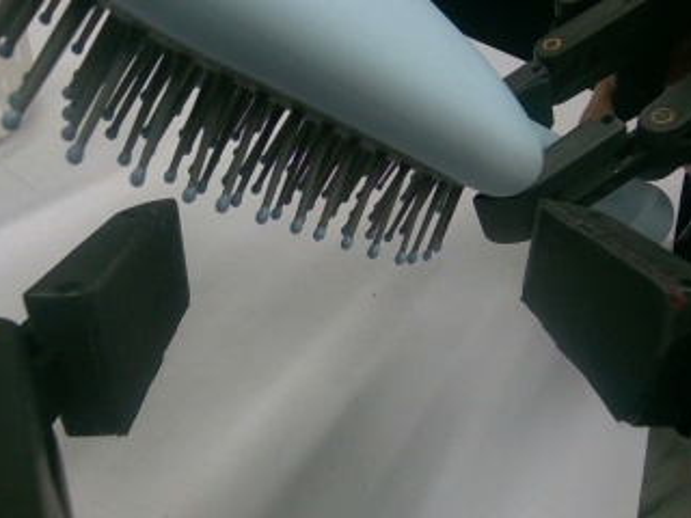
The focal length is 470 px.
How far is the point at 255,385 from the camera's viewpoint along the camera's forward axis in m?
0.167

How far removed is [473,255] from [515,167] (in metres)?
0.152

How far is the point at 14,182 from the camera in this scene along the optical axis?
0.202 m

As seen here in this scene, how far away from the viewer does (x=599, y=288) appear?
79mm

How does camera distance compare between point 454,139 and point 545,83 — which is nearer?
point 454,139

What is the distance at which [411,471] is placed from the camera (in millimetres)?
160

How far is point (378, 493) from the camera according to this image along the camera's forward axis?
15.2 centimetres

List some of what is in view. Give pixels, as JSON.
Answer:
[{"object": "hairbrush", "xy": [307, 119]}]

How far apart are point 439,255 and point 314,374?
0.321 feet

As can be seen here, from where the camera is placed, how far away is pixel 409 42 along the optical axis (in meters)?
0.074

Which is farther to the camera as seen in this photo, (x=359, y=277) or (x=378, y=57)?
(x=359, y=277)

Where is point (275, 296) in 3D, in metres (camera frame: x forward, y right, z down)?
(0.196, -0.030, 0.016)

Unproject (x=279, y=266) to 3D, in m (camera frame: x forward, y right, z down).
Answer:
(0.208, -0.029, 0.003)

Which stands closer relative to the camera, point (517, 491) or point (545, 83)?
point (545, 83)

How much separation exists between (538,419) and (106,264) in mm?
174

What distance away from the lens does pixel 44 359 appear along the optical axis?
67 mm

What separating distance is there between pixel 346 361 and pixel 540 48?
125 millimetres

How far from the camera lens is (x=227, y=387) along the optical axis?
164 millimetres
